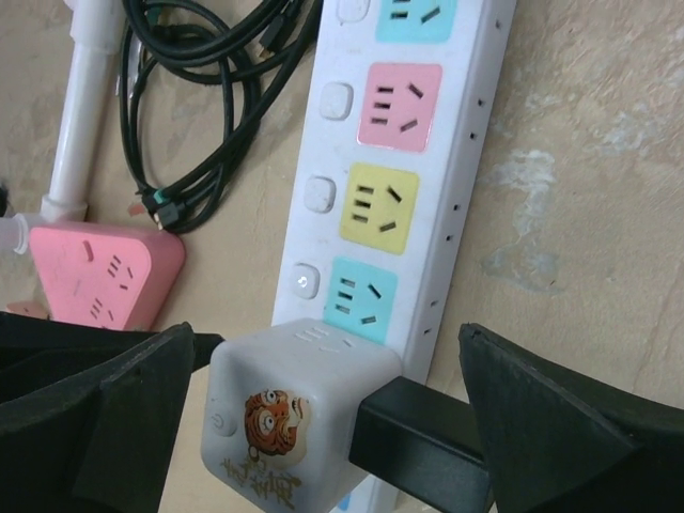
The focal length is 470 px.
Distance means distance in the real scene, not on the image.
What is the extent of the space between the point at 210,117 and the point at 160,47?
0.05 meters

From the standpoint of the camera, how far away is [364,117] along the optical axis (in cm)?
19.3

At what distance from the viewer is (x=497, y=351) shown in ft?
0.39

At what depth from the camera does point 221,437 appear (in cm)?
16.7

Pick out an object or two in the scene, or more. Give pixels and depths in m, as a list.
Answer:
- pink triangular adapter [100, 274]: 0.319 m
- black plug [422, 437]: 0.145 m
- grey-white cube adapter [294, 423]: 0.151 m
- white power strip [384, 161]: 0.190 m

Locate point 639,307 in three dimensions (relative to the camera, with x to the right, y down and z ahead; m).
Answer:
(0.109, 0.019, 0.171)

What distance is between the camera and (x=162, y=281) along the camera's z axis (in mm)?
316

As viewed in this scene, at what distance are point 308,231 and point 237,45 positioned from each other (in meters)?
0.12

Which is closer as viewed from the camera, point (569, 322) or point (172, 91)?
point (569, 322)

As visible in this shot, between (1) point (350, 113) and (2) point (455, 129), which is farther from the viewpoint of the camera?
(1) point (350, 113)

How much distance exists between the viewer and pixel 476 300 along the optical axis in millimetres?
205

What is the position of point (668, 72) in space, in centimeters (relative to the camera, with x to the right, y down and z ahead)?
(11.3, -6.4, 16.3)

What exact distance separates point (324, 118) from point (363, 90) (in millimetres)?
21

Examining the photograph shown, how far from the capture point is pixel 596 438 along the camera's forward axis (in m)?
0.07

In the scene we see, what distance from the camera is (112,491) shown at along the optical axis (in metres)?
0.09

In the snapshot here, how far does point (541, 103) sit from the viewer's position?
18.6 cm

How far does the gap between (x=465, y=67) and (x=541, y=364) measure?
110 mm
